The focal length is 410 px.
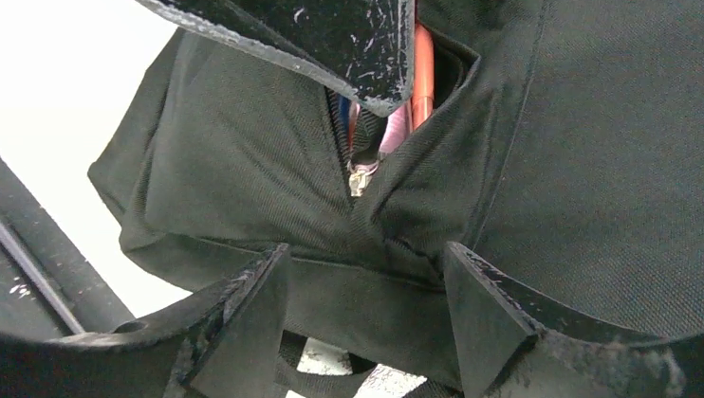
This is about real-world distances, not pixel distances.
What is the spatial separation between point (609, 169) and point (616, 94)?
4.0 cm

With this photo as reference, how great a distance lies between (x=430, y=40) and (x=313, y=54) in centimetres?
12.7

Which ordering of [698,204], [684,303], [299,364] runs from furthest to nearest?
[299,364] > [698,204] > [684,303]

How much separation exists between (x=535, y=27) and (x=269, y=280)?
191 mm

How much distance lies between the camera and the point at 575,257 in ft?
0.494

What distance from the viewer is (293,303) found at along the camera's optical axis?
19.0 cm

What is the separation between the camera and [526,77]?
0.211 meters

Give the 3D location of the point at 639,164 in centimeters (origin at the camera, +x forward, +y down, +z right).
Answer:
(17.0, -1.5, 12.4)

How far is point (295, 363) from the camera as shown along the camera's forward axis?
0.240 meters

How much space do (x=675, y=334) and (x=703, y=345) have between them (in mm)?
118

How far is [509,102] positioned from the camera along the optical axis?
210 millimetres

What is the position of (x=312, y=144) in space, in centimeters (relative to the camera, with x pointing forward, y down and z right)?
(15.7, -2.1, -1.5)

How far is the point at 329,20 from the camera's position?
96 mm

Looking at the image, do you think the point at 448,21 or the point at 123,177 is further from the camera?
the point at 123,177

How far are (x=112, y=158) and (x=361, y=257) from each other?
179 millimetres

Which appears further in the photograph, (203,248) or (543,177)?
(203,248)

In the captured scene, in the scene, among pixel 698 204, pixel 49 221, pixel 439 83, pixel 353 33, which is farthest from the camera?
pixel 49 221

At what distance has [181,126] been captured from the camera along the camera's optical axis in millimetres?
180

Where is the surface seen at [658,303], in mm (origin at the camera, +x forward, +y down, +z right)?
(132, 35, 103)

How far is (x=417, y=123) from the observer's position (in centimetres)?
19.7

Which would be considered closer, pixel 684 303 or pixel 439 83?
pixel 684 303

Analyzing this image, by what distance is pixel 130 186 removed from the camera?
25.0 centimetres

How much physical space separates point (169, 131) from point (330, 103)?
3.38 inches
